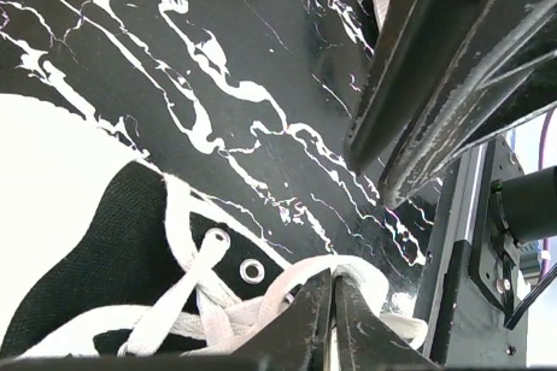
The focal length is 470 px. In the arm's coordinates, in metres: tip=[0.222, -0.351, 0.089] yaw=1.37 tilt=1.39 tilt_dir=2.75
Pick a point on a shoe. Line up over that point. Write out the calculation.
Shoe: pixel (88, 249)
Where the gripper would land: (201, 323)
Offset right in the picture: about -0.064 m
Offset up in the picture: about 0.002 m
Picture right, in the arm's axes = (cos(yaw), sin(yaw)) = (cos(1.37), sin(1.37)) = (0.199, 0.980)
Picture up, in the arm's axes = (-sin(yaw), cos(yaw)) = (-0.980, 0.199)
Move = offset right * picture right + offset up * picture up = -0.064 * (0.199, 0.980) + 0.002 * (-0.980, 0.199) = (-0.015, -0.062) m
Goal = tip + move = (0.222, -0.351) + (-0.015, -0.062) = (0.207, -0.413) m
Distance to move = sqrt((-0.015)^2 + (-0.062)^2) = 0.064 m
Lined up to begin with (within 0.02 m)? 0.064 >= 0.02, so no
